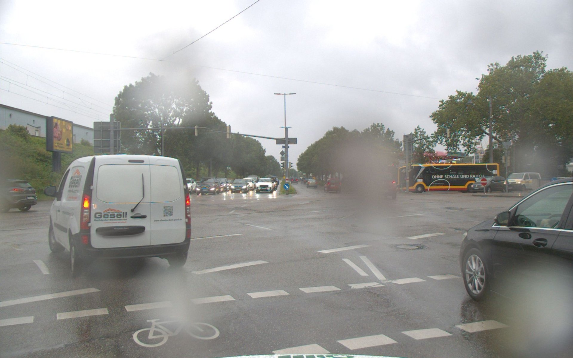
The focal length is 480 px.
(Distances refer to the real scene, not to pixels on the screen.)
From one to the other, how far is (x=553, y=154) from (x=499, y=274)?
76.2 meters

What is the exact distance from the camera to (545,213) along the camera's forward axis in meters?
5.05

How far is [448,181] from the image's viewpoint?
55.8 metres

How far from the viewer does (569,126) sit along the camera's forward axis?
6315 centimetres

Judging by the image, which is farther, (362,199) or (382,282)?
(362,199)

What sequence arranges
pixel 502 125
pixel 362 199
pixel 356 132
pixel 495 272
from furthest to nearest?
pixel 356 132, pixel 502 125, pixel 362 199, pixel 495 272

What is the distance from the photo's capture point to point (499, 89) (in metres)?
63.2

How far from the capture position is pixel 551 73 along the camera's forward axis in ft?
192

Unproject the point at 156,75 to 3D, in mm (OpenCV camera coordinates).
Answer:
(-15557, -11030, 55688)

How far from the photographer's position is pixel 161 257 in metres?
6.89

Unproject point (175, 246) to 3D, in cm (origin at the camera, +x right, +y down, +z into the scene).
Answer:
(-172, 99, 714)

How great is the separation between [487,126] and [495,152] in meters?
10.0

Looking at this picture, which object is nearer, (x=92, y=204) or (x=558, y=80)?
(x=92, y=204)

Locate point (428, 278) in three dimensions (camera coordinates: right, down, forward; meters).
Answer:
(2.04, 1.46, 7.17)

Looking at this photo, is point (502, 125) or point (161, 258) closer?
point (161, 258)

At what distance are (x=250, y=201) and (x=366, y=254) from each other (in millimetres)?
15226

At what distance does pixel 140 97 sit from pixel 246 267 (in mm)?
49587

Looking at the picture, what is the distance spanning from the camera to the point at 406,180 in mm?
51058

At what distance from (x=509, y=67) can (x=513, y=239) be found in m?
70.2

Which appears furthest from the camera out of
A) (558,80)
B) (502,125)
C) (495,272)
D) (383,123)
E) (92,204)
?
(383,123)

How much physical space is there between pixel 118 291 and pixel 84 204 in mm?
1227

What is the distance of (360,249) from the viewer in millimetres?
10054

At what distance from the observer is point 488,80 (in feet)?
214
